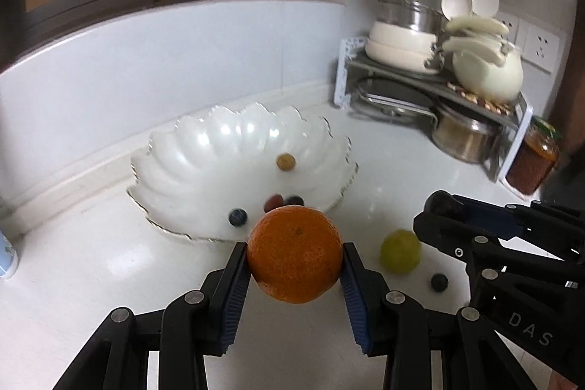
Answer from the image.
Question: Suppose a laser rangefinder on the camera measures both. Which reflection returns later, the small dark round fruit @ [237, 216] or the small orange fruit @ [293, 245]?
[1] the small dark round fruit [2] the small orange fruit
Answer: [1]

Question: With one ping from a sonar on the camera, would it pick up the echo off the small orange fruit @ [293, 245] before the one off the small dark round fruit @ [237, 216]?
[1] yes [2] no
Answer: [1]

